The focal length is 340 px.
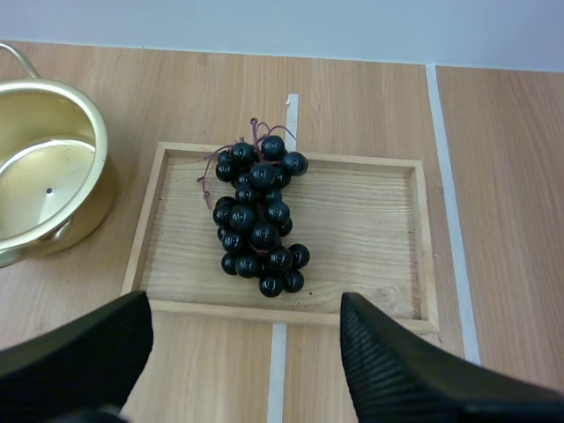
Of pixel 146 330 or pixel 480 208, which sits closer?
pixel 146 330

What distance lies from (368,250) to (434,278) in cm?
5.9

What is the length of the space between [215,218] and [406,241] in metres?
0.17

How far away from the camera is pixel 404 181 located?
340mm

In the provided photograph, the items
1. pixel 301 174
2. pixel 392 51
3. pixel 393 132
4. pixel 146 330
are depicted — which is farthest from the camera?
pixel 392 51

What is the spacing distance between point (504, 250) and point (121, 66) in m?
0.46

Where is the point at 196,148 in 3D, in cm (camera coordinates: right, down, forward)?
(-8.6, -6.4, 33.5)

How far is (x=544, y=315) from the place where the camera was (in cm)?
30.1

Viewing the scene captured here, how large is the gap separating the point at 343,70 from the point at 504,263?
27.1 centimetres

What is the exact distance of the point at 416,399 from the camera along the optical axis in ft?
0.21

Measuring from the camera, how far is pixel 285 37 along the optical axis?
390 mm

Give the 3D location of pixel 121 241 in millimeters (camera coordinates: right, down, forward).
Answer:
(-154, 26, 322)

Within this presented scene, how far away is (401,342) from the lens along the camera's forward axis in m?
0.08

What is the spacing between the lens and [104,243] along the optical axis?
321 mm

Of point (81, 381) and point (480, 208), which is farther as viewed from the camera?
point (480, 208)

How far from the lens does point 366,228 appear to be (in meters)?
0.32

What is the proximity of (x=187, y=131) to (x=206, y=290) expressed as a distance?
0.17 metres

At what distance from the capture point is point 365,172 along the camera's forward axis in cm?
34.4

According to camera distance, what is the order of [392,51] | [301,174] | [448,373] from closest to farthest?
[448,373] < [301,174] < [392,51]

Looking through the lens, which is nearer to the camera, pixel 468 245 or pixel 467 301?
pixel 467 301

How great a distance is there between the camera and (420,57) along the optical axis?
404mm

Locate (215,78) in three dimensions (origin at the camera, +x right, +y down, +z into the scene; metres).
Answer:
(-0.081, -0.158, 0.398)

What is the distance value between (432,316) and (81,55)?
47.6cm
